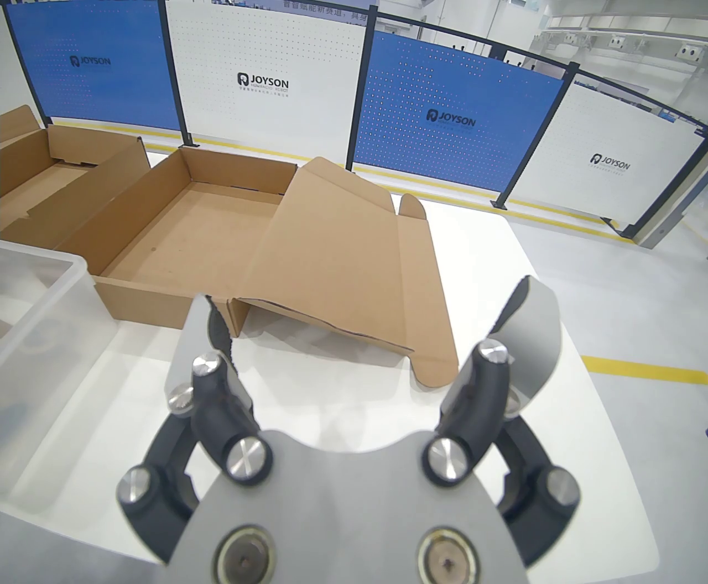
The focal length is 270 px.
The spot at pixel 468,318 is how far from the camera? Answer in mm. 376 mm
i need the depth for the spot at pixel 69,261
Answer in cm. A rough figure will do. 22 cm
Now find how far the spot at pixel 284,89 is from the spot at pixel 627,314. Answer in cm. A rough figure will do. 293 cm
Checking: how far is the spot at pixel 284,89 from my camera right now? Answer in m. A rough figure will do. 2.02 m
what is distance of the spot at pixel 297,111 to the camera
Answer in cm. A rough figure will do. 213 cm
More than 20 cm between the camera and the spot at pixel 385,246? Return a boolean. True
